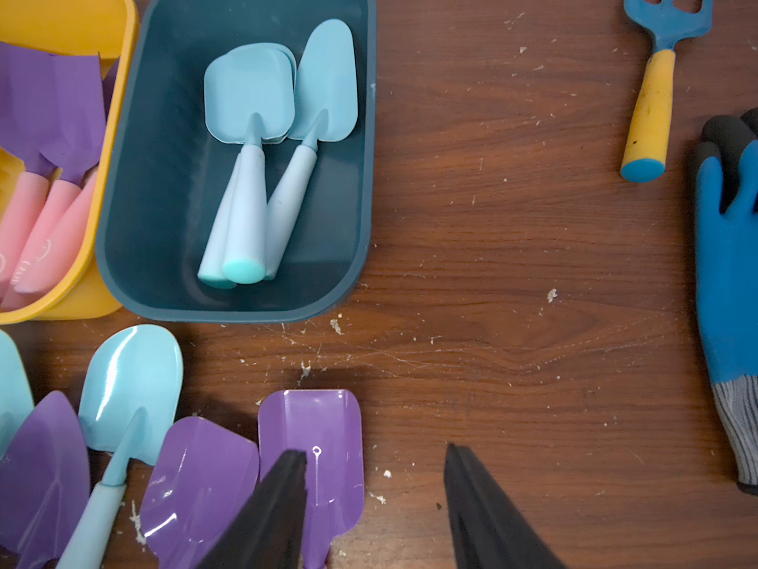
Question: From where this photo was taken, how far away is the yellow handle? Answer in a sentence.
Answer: I'd estimate 24.1 cm.

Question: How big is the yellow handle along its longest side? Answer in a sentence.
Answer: It's 11.2 cm long.

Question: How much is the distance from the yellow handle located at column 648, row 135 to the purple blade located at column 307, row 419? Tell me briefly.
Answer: Close to 31.7 cm.

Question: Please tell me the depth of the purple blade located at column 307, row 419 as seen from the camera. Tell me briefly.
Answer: Depth: 21.2 cm.

